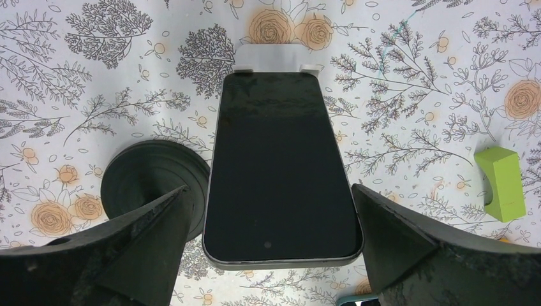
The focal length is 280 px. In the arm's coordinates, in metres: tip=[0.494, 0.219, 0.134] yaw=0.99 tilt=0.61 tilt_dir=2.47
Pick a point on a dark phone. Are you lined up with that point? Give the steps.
Dark phone: at (281, 166)
Where the gripper would land if lowered straight down: (271, 189)
Error right in the image: about 0.005 m
Error up in the image: about 0.014 m
Image right, in the arm's axes = (cos(yaw), sin(yaw)) = (cos(0.99), sin(0.99)) = (0.549, 0.836)
Image up, in the arm's axes = (-sin(yaw), cos(yaw)) = (-0.836, 0.549)
Move = error right * image right + error up * image up = 0.005 * (0.549, 0.836) + 0.014 * (-0.836, 0.549) = (-0.009, 0.012) m
Target = tip + move = (0.494, 0.219) + (-0.009, 0.012) = (0.485, 0.231) m
Length of the move = sqrt((-0.009)^2 + 0.012^2) = 0.015 m
Lined up (within 0.02 m)? 0.015 < 0.02, so yes
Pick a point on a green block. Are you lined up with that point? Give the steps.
Green block: at (500, 182)
Where the gripper would land if lowered straight down: (271, 189)
Error right in the image: about 0.233 m
Error up in the image: about -0.043 m (measured in the arm's xy plane; from this camera angle, the point appears above the landing spot)
Image right, in the arm's axes = (cos(yaw), sin(yaw)) = (cos(0.99), sin(0.99)) = (0.549, 0.836)
Image up, in the arm's axes = (-sin(yaw), cos(yaw)) = (-0.836, 0.549)
Move = error right * image right + error up * image up = 0.233 * (0.549, 0.836) + (-0.043) * (-0.836, 0.549) = (0.164, 0.171) m
Target = tip + move = (0.494, 0.219) + (0.164, 0.171) = (0.658, 0.390) m
Length of the move = sqrt(0.164^2 + 0.171^2) = 0.237 m
Lined up (within 0.02 m)? 0.237 >= 0.02, so no
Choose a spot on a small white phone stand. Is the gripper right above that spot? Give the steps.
Small white phone stand: at (268, 56)
Where the gripper would land if lowered straight down: (271, 189)
Error right in the image: about 0.004 m
Error up in the image: about 0.077 m
Image right, in the arm's axes = (cos(yaw), sin(yaw)) = (cos(0.99), sin(0.99)) = (0.549, 0.836)
Image up, in the arm's axes = (-sin(yaw), cos(yaw)) = (-0.836, 0.549)
Move = error right * image right + error up * image up = 0.004 * (0.549, 0.836) + 0.077 * (-0.836, 0.549) = (-0.062, 0.046) m
Target = tip + move = (0.494, 0.219) + (-0.062, 0.046) = (0.432, 0.265) m
Length of the move = sqrt((-0.062)^2 + 0.046^2) = 0.077 m
Lined up (within 0.02 m)? 0.077 >= 0.02, so no
